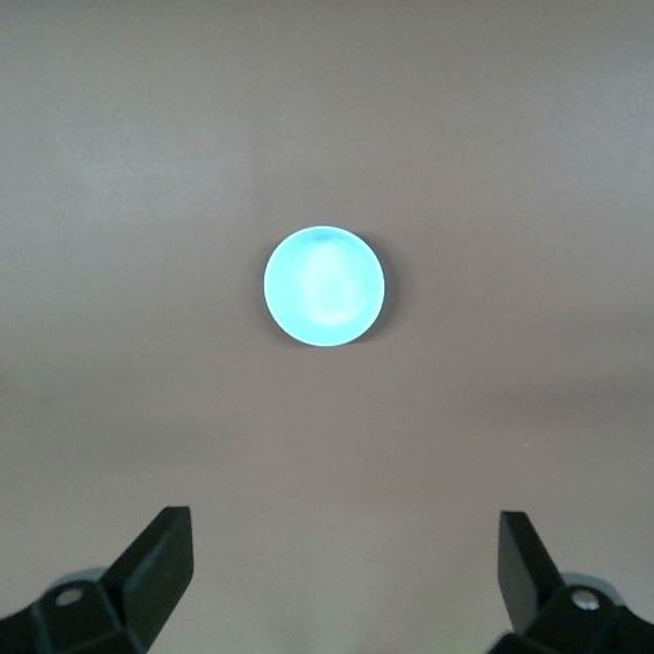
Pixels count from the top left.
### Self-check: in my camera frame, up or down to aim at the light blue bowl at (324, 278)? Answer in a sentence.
It has to go up to point at the light blue bowl.

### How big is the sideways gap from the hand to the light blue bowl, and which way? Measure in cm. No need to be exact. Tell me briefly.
Roughly 5 cm to the left.

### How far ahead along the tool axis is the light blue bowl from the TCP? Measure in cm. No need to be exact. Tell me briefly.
About 41 cm along the axis.

